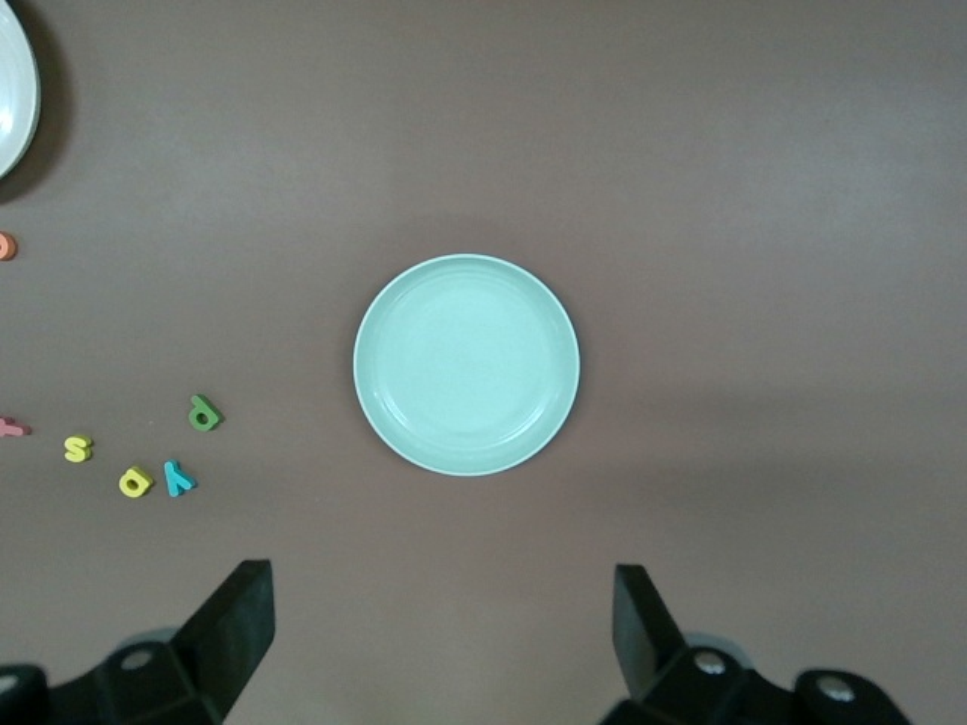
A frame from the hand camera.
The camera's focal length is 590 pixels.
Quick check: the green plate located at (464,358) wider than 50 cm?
nope
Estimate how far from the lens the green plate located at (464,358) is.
52.9 cm
